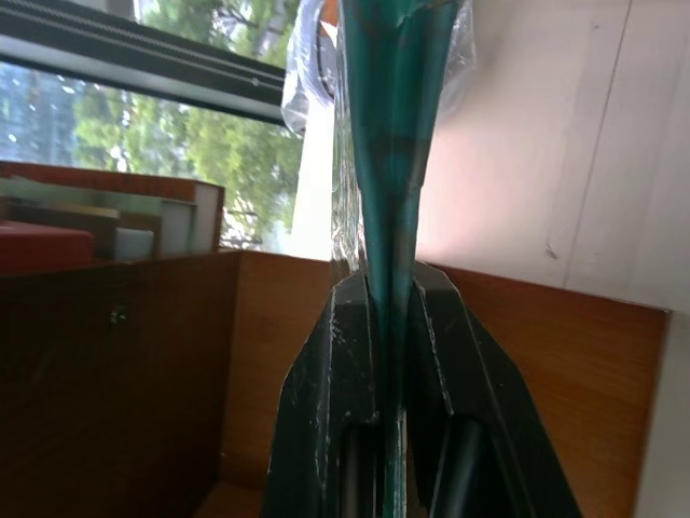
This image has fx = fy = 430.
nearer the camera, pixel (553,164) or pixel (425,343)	pixel (425,343)
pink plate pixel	no pink plate visible
